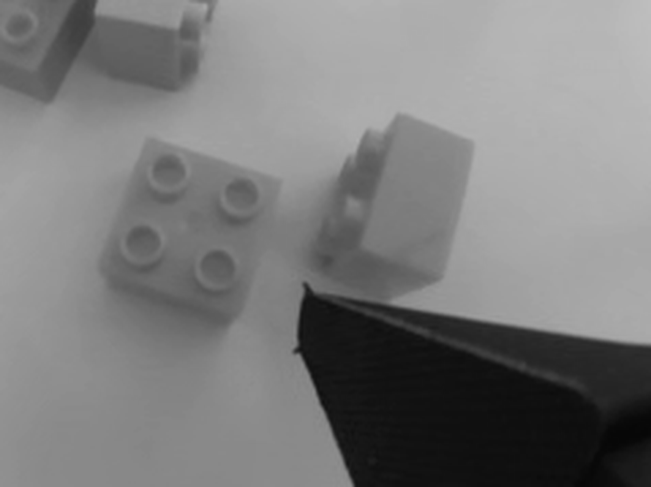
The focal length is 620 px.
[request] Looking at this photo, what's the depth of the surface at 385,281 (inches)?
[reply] 5.4 inches
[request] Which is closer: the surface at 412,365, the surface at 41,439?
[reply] the surface at 412,365
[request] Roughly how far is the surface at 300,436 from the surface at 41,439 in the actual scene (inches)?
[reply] 2.4 inches
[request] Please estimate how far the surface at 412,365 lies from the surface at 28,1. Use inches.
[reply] 4.8 inches
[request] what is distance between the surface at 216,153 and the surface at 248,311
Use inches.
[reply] 1.6 inches
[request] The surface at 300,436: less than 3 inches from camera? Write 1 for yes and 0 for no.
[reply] 0
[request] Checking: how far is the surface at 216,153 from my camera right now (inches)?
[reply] 5.9 inches
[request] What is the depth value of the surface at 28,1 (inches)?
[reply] 5.1 inches
